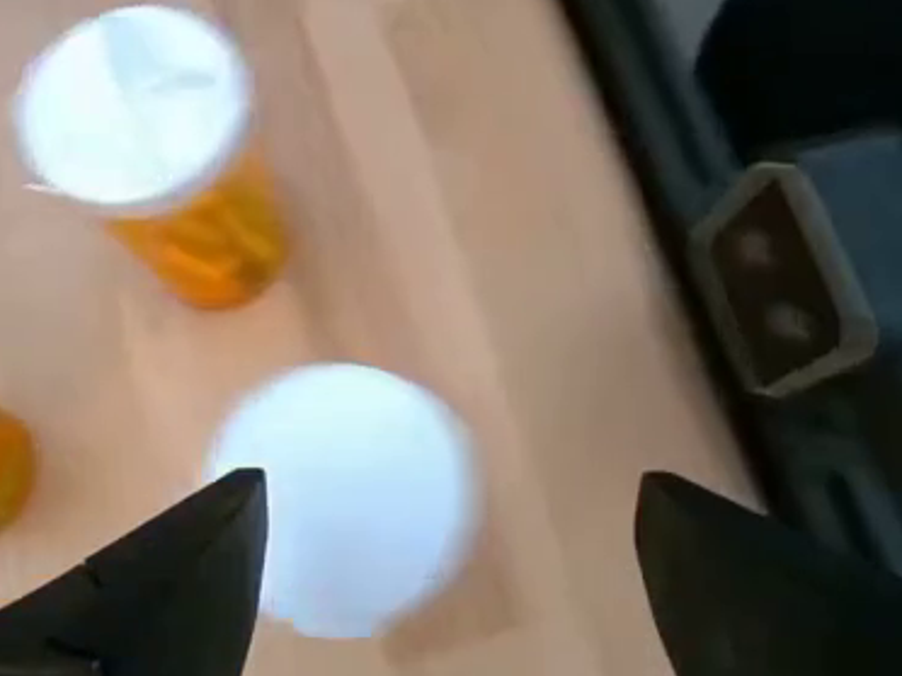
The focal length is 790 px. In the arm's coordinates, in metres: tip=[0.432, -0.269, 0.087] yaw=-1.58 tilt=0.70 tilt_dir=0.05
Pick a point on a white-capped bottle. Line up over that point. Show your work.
White-capped bottle: pixel (333, 529)
Going straight down, the gripper lands at: (447, 541)
Offset right in the picture ~ -0.019 m
Offset up in the picture ~ 0.002 m
Picture right, in the arm's axes = (cos(yaw), sin(yaw)) = (cos(-1.58), sin(-1.58)) = (-0.009, -1.000)
Picture up, in the arm's axes = (-sin(yaw), cos(yaw)) = (1.000, -0.009)
Move = offset right * picture right + offset up * picture up = -0.019 * (-0.009, -1.000) + 0.002 * (1.000, -0.009) = (0.002, 0.019) m
Target = tip + move = (0.432, -0.269) + (0.002, 0.019) = (0.434, -0.250) m
Distance to move = sqrt(0.002**2 + 0.019**2) = 0.019 m
Lined up before moving (within 0.02 m)? 0.019 < 0.02, so yes
